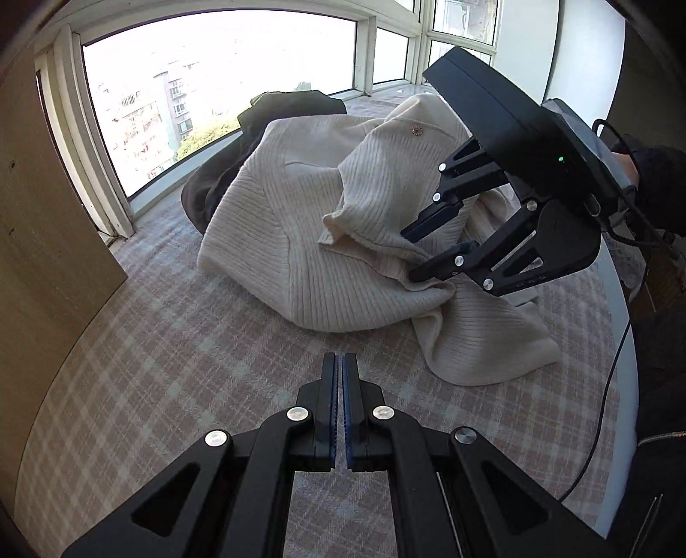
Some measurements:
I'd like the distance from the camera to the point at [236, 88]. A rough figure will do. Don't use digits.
Three hundred eighty-eight millimetres.
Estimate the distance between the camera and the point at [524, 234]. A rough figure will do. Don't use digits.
One hundred twenty-four millimetres.
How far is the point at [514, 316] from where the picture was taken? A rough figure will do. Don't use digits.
One hundred ninety-three millimetres.
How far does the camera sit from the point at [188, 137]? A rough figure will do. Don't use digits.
Three hundred sixty millimetres.
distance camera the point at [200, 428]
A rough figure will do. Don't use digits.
One hundred sixty-two millimetres.
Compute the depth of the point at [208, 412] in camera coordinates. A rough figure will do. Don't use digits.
One hundred seventy-one millimetres.
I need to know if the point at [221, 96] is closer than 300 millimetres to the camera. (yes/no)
No.
